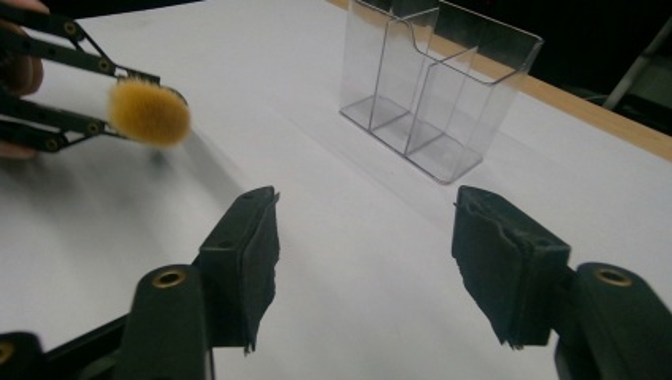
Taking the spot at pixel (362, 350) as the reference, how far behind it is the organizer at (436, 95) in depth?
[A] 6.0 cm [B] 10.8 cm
A
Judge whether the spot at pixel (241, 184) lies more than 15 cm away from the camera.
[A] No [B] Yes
B
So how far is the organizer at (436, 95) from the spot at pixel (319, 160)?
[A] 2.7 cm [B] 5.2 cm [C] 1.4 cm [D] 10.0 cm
D
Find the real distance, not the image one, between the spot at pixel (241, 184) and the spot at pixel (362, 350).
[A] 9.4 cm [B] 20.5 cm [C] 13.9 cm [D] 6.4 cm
C
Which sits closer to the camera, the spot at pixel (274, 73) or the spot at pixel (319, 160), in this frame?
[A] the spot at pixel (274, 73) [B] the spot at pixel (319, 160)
B
